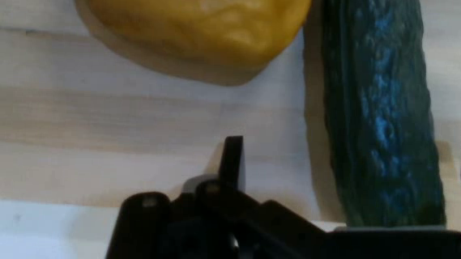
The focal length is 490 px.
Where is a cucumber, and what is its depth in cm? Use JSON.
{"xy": [377, 96], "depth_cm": 16.9}
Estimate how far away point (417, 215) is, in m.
0.16
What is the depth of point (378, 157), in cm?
16.6
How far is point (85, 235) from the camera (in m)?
0.19
